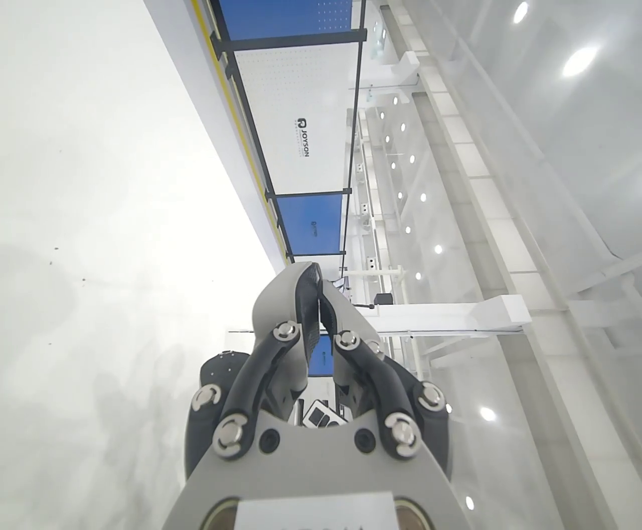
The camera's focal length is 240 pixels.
Depth reading at pixel 202,222?
A) 21.4 cm
B) 35.6 cm
C) 7.8 cm
D) 12.9 cm

B

How much is the distance from pixel 343,350 to pixel 260,262?
A) 58.6 cm
B) 36.2 cm

A

Straight-line distance, pixel 202,222 to pixel 411,120?
A) 2243.1 cm
B) 1258.1 cm
C) 705.7 cm
D) 3999.2 cm

C

What is the depth value of pixel 411,120?
A) 139.7 cm
B) 222.4 cm
C) 563.5 cm
D) 354.0 cm

C

How much further away from here is pixel 517,268 than pixel 197,265?
A) 1067.0 cm
B) 149.4 cm
C) 287.7 cm
D) 554.0 cm

C

